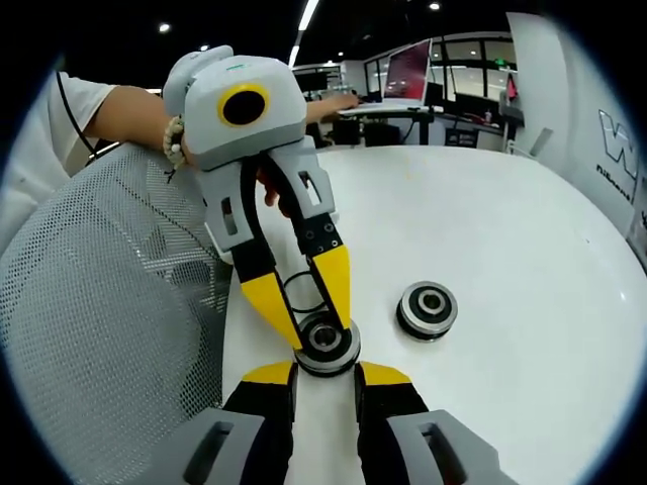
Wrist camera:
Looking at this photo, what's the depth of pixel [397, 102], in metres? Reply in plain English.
The estimated depth of pixel [397, 102] from the camera is 0.551 metres.

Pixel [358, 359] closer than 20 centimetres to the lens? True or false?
True.

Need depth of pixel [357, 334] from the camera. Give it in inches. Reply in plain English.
Seen from the camera, pixel [357, 334] lies at a depth of 4.8 inches.

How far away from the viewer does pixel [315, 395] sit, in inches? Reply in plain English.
Pixel [315, 395] sits 4.4 inches from the camera.

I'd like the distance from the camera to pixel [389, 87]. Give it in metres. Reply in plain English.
Relative to the camera, pixel [389, 87] sits at a depth of 0.585 metres.

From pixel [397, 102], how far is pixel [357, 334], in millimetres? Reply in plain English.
The distance separating pixel [397, 102] and pixel [357, 334] is roughly 746 millimetres.

